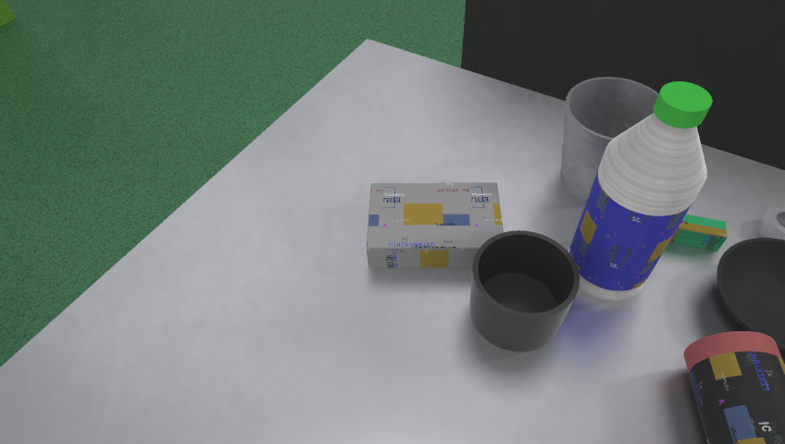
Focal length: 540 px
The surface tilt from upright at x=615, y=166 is 29°.
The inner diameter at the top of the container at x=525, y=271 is 7.1 centimeters.
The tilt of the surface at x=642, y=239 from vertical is 0°.
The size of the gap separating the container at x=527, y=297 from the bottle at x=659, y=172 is 2.1 centimeters.
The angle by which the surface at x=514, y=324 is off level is 88°.
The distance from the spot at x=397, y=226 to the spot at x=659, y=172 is 21.3 centimeters.
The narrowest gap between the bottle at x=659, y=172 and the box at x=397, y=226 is 5.7 centimeters.
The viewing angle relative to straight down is 39°.
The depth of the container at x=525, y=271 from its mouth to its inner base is 5.2 centimeters.
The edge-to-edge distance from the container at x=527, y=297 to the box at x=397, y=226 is 0.4 centimeters.
